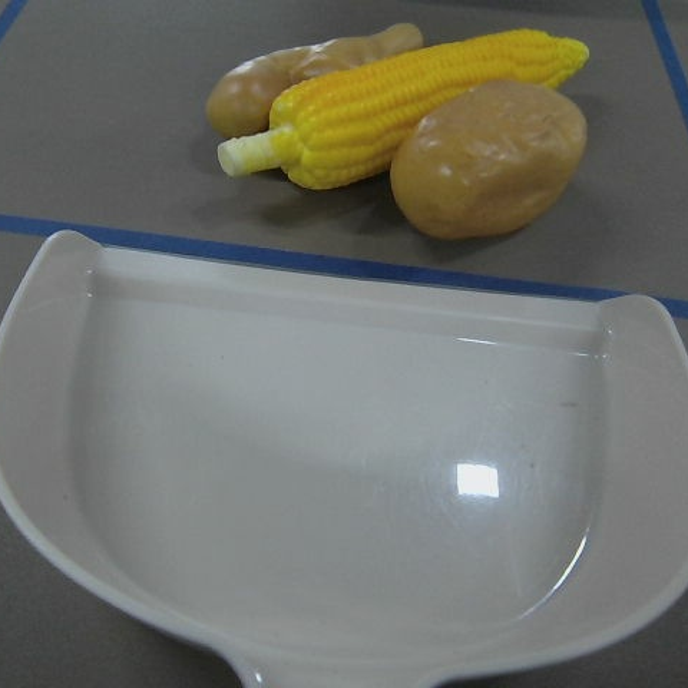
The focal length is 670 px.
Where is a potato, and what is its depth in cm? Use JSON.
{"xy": [486, 164], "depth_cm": 26.3}
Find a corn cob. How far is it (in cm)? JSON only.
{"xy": [340, 125], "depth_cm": 28.5}
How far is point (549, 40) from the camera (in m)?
0.331
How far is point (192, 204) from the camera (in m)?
0.313
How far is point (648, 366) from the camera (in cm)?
24.5
